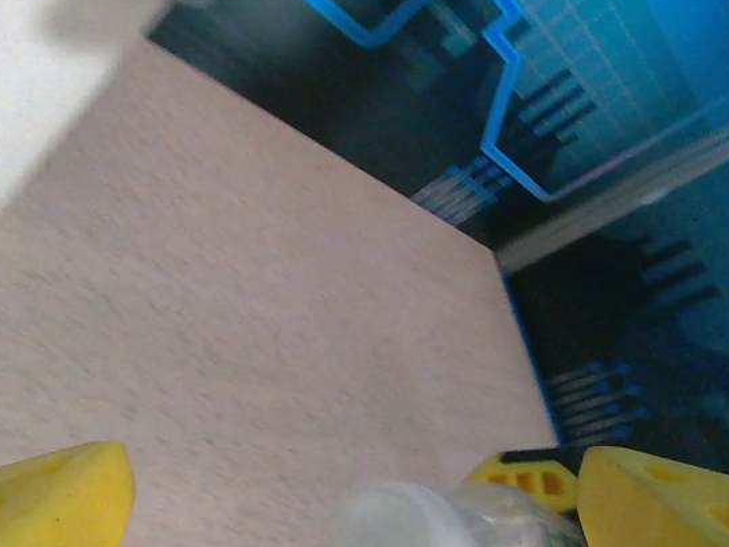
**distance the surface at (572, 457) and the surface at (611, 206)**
Estimated: 799 millimeters.

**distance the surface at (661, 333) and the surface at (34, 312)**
Estimated: 850 millimeters.

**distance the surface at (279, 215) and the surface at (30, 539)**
Estimated: 528 millimeters.

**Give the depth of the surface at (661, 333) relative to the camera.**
I'd say 834 millimeters.

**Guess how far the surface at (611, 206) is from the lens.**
Depth: 932 millimeters.

